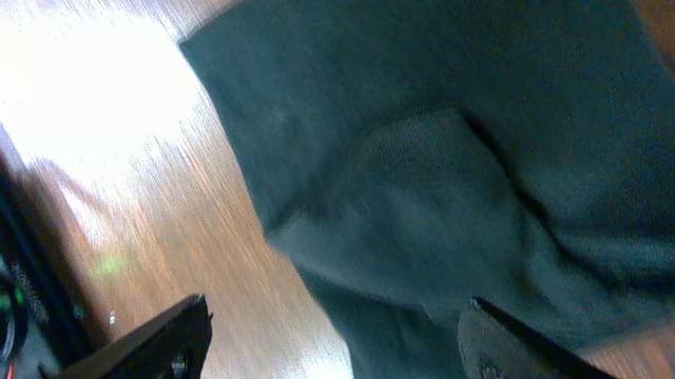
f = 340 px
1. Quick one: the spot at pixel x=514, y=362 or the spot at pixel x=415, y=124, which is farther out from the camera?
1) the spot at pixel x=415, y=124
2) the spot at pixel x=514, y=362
1
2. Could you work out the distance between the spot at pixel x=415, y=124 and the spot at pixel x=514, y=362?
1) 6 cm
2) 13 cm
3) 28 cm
2
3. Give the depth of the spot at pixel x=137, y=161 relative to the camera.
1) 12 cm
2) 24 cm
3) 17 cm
2
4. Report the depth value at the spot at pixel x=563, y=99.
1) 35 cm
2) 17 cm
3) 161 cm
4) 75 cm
2
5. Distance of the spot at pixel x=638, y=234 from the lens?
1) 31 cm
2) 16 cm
2
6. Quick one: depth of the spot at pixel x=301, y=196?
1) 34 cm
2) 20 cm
2
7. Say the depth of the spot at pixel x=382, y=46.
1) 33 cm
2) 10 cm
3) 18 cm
3
